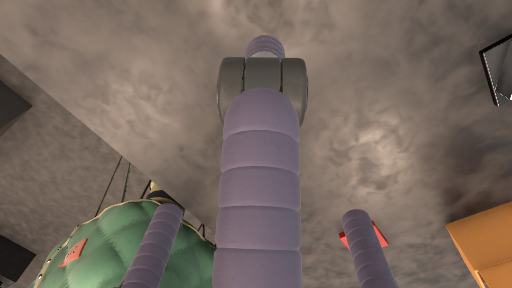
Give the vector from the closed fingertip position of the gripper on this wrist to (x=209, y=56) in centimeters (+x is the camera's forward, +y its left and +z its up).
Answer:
(24.2, 6.3, 12.8)

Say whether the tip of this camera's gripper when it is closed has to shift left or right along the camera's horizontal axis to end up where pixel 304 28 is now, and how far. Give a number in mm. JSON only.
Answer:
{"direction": "right", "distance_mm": 56}

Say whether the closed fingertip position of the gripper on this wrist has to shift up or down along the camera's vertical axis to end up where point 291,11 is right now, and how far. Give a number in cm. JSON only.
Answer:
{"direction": "up", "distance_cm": 17.0}

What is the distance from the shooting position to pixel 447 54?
14.28 inches

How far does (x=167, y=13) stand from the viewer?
34.6 centimetres

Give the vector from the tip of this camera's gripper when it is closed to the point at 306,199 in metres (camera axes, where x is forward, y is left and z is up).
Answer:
(0.382, -0.087, -0.085)

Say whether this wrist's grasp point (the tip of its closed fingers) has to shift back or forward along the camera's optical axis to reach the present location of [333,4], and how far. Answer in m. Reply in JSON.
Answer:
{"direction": "forward", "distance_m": 0.203}

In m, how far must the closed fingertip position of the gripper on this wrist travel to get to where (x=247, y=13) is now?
0.271

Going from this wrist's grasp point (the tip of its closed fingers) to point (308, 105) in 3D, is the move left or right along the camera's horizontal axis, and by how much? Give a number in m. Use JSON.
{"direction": "right", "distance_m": 0.071}

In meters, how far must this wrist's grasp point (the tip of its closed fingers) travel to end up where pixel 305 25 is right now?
0.274

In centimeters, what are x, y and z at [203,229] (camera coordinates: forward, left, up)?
(76.1, 13.8, -22.5)

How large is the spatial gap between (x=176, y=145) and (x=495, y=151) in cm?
49.3

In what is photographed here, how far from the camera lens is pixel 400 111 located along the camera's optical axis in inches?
16.13

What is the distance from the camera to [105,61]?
1.253 ft

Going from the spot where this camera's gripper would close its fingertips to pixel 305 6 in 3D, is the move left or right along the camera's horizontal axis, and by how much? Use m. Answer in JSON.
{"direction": "right", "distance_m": 0.055}

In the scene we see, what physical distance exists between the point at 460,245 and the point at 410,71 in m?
0.333

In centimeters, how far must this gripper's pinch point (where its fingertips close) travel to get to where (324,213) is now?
43.5

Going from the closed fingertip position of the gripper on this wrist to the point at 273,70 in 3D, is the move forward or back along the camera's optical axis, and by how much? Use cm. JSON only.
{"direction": "back", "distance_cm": 8.1}

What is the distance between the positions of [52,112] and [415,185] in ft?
5.334

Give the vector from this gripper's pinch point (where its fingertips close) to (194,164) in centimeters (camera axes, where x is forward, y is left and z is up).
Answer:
(34.5, 10.4, -2.0)
